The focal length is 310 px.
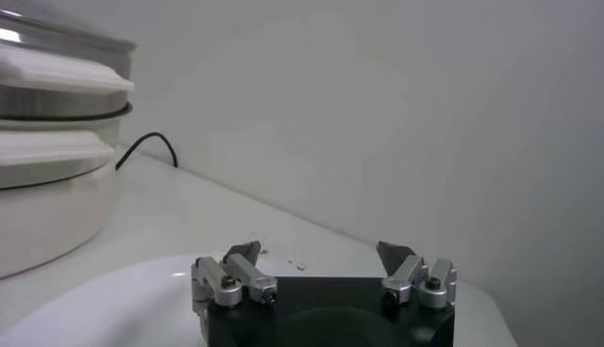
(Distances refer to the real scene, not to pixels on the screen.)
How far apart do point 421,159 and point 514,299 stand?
26.8 centimetres

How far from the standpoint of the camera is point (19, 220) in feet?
0.83

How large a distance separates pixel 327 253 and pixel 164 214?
0.25 m

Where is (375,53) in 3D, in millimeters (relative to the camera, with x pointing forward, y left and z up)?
(475, -107, 187)

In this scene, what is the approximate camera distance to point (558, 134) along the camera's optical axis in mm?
424

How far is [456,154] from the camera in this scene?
468mm

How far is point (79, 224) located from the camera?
1.024 feet

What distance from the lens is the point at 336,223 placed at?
21.75 inches

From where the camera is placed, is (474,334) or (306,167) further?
(306,167)

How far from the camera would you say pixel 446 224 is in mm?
495

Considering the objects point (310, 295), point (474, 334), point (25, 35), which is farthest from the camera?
point (474, 334)

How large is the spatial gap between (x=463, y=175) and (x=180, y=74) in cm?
53.6

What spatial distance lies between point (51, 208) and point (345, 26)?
44.3 cm

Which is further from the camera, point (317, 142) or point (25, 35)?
point (317, 142)

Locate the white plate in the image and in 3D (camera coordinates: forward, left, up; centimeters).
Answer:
[113, 303], at (25.8, 16.1, -10.8)

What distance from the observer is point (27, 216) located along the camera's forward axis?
259 mm

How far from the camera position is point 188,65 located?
0.59 m

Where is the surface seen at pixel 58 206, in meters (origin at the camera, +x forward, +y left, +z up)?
(0.280, 0.226, -0.029)
